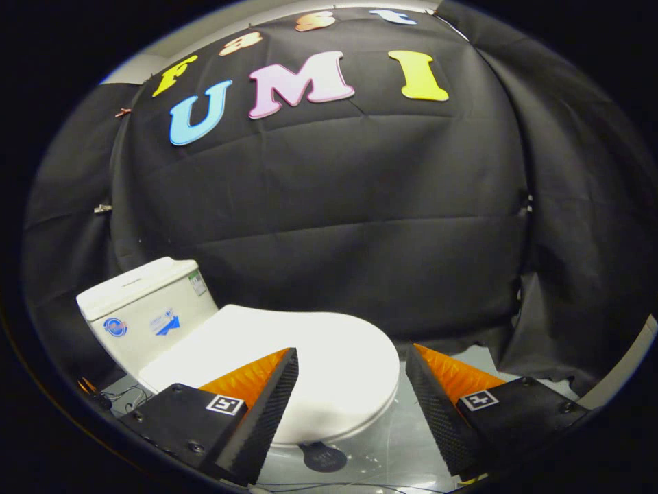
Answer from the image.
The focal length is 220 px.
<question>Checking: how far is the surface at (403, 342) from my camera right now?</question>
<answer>Around 0.745 m.</answer>
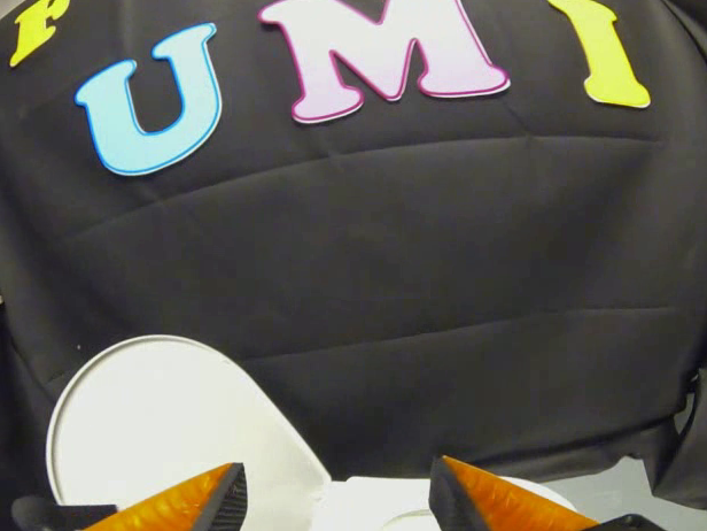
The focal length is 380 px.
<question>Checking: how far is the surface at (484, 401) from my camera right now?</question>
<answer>Around 0.720 m.</answer>
